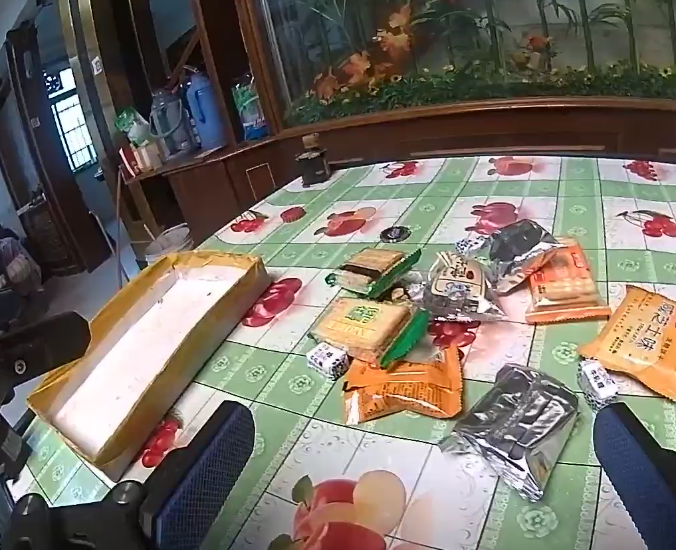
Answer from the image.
What is the depth value of point (228, 545)? Reply in plain English.

The z-distance from the camera to point (228, 545) is 21.5 cm.

Based on this photo, what's the distance between point (391, 12) and point (228, 545)? Reply in plain English.

The actual distance between point (391, 12) and point (228, 545) is close to 147.3 cm.

Is the gap between the camera and point (391, 12) smaller than 90 cm? Reply YES or NO.

NO.

Estimate depth: point (280, 421). Reply in plain English.

Relative to the camera, point (280, 421) sits at a depth of 29.8 cm.

What's the distance from my viewpoint to point (600, 469)? Reply in plain English.

The camera is separated from point (600, 469) by 18.1 cm.

